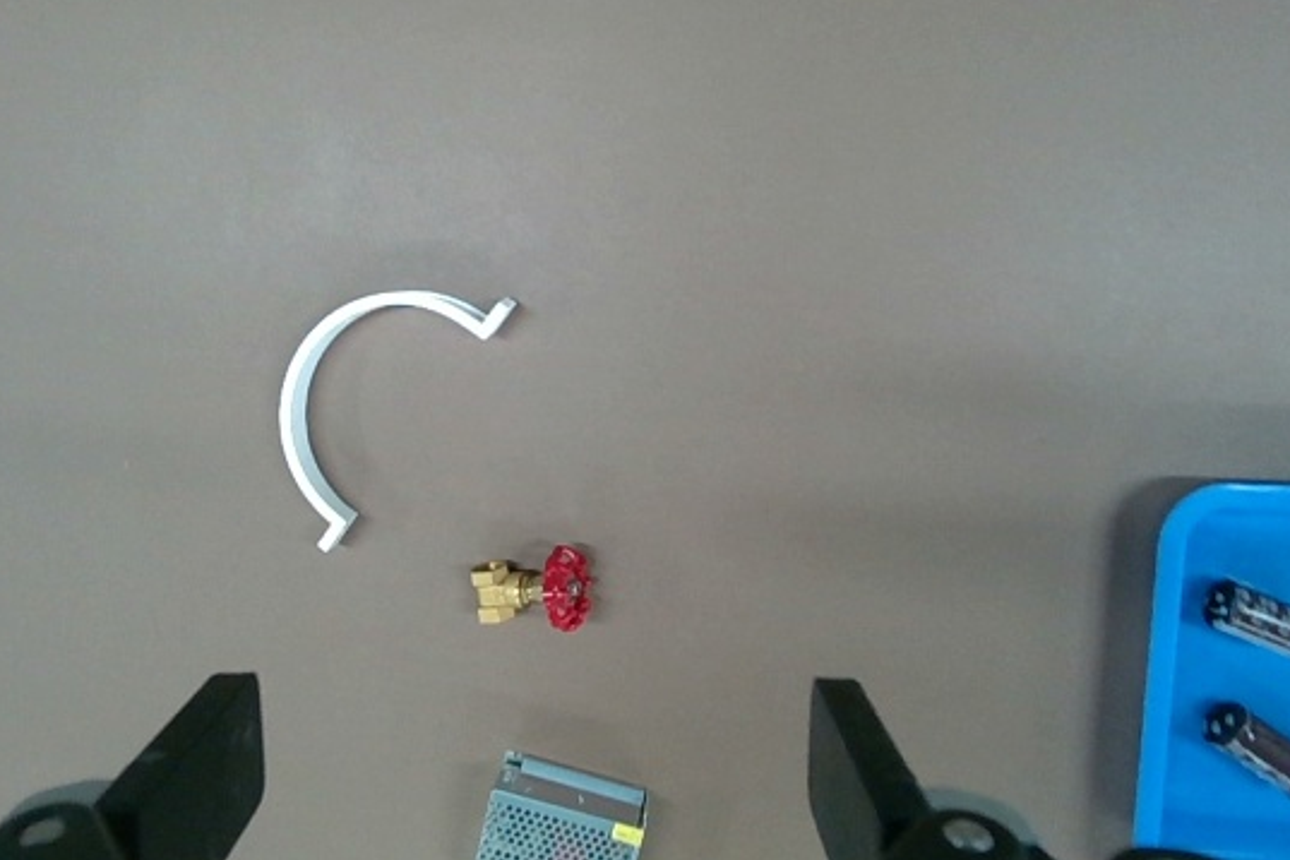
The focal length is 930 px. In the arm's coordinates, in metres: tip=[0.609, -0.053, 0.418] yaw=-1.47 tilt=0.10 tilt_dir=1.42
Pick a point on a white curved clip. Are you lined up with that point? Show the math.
White curved clip: pixel (481, 325)
Going straight down, the gripper lands at: (647, 433)
Gap right in the picture ≈ -0.098 m
Gap up in the picture ≈ 0.070 m
Picture right, in the arm's axes = (cos(yaw), sin(yaw)) = (cos(-1.47), sin(-1.47)) = (0.101, -0.995)
Picture up, in the arm's axes = (-sin(yaw), cos(yaw)) = (0.995, 0.101)
Move = gap right × picture right + gap up × picture up = -0.098 × (0.101, -0.995) + 0.070 × (0.995, 0.101) = (0.060, 0.105) m
Target = tip + move = (0.609, -0.053) + (0.060, 0.105) = (0.669, 0.052) m
Length of the move = √(0.060² + 0.105²) = 0.121 m
Lined up (within 0.02 m)? 0.121 ≥ 0.02, so no
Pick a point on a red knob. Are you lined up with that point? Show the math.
Red knob: pixel (568, 570)
Going straight down, the gripper lands at: (647, 433)
Gap right in the picture ≈ -0.047 m
Gap up in the picture ≈ -0.079 m
Picture right, in the arm's axes = (cos(yaw), sin(yaw)) = (cos(-1.47), sin(-1.47)) = (0.101, -0.995)
Picture up, in the arm's axes = (-sin(yaw), cos(yaw)) = (0.995, 0.101)
Move = gap right × picture right + gap up × picture up = -0.047 × (0.101, -0.995) + (-0.079) × (0.995, 0.101) = (-0.083, 0.039) m
Target = tip + move = (0.609, -0.053) + (-0.083, 0.039) = (0.526, -0.014) m
Length of the move = √((-0.083)² + 0.039²) = 0.092 m
Lined up (within 0.02 m)? 0.092 ≥ 0.02, so no
